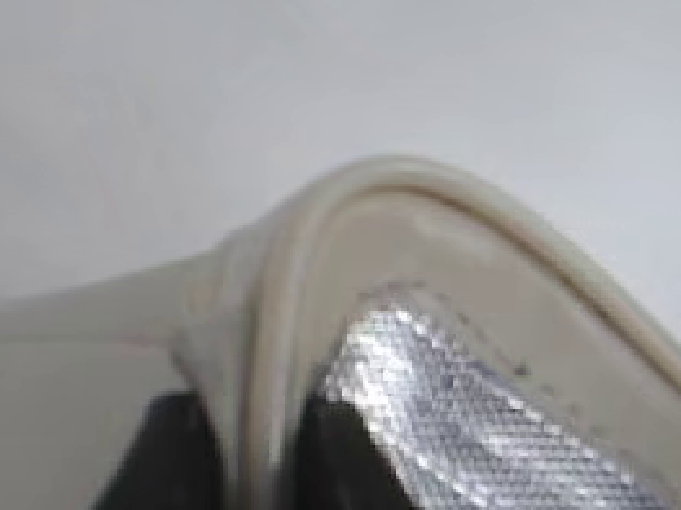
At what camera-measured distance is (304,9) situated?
1.021 feet

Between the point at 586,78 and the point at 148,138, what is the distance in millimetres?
143

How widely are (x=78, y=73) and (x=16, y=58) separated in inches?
0.57

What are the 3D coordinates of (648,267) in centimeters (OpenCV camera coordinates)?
(8.4, 0.3, 36.3)

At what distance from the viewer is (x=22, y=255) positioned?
25.7 cm

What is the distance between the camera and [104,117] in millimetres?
274

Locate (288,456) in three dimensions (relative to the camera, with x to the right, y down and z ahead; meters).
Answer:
(-0.004, 0.016, 0.106)

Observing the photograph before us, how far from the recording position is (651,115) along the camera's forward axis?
14.84 inches

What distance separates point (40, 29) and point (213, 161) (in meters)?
0.049

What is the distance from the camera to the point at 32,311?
0.820 feet

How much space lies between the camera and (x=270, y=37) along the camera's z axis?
0.997 ft

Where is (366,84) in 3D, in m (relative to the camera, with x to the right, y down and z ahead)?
(0.007, -0.043, 0.319)

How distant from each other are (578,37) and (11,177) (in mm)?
179

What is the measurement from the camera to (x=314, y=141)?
0.305m

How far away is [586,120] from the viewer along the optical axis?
0.361 m

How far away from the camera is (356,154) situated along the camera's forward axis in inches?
12.29
